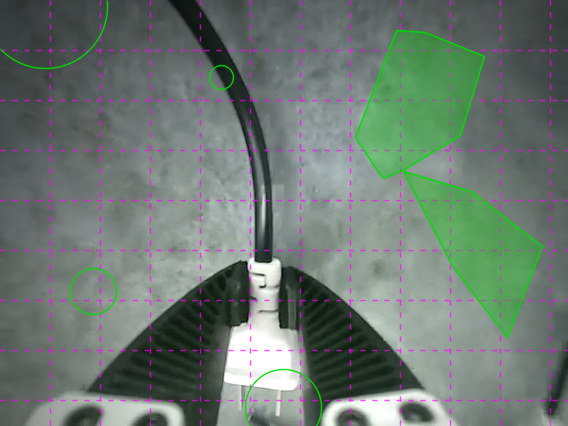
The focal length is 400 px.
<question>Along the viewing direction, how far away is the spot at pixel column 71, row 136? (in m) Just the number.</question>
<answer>0.120</answer>
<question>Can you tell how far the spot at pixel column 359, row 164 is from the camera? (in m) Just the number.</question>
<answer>0.125</answer>
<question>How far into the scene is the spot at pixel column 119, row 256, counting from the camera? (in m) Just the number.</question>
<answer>0.138</answer>
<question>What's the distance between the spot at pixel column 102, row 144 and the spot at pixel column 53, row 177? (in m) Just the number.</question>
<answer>0.020</answer>
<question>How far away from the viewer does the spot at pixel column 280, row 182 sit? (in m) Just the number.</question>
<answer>0.127</answer>
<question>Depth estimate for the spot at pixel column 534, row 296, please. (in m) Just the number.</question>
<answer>0.148</answer>
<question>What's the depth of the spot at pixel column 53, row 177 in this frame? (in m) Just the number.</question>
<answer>0.125</answer>
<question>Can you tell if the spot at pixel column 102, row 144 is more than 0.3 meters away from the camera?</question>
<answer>nope</answer>
